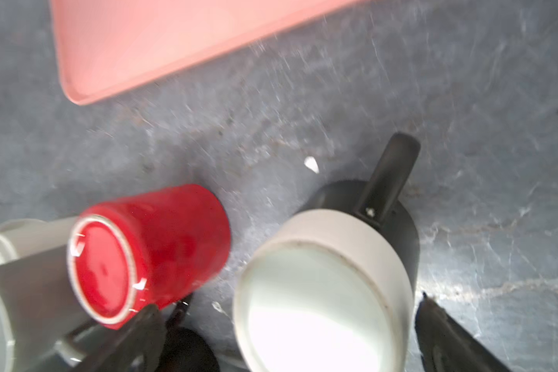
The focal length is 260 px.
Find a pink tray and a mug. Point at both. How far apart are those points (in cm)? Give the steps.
Pink tray: at (152, 9), depth ≈ 25.2 cm
Mug: at (20, 310), depth ≈ 18.2 cm
Gap across the image ≈ 24.2 cm
Depth gap = 25.2 - 18.2 = 7.0 cm
Total distance = √(gap across the image² + depth gap²) = √(24.2² + 7.0²) = 25.2 cm
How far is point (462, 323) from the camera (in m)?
0.169
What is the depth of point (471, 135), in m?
0.161
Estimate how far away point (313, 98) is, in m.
0.198
